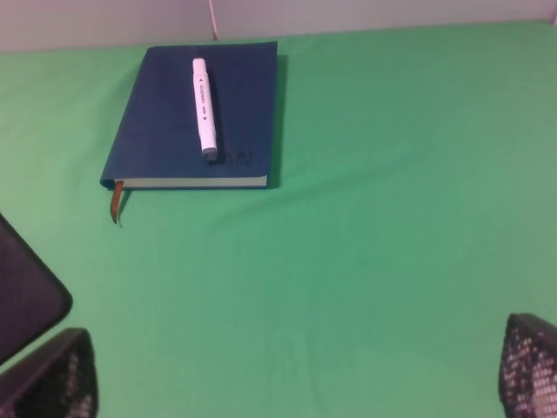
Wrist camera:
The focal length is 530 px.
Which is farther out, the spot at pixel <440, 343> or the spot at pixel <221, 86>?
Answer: the spot at pixel <221, 86>
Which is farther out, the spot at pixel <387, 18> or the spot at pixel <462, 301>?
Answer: the spot at pixel <387, 18>
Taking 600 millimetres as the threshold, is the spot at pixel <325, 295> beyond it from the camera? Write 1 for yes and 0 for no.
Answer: 0
